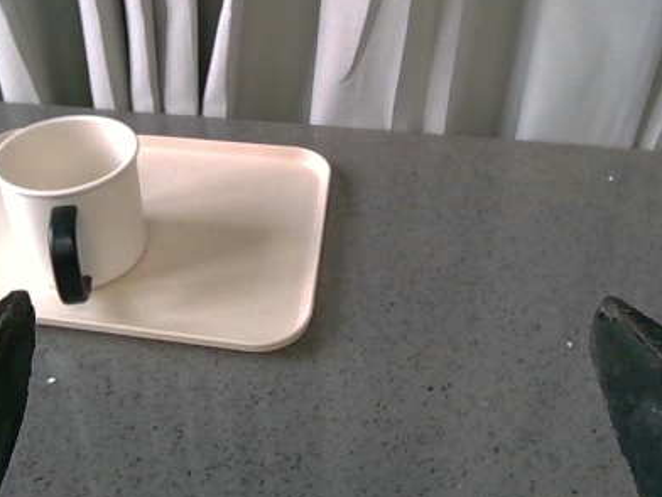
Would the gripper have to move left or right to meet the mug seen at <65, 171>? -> Left
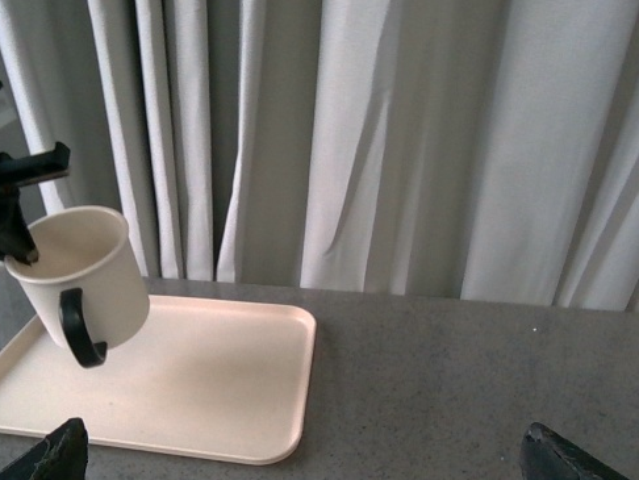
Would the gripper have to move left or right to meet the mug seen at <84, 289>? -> Left
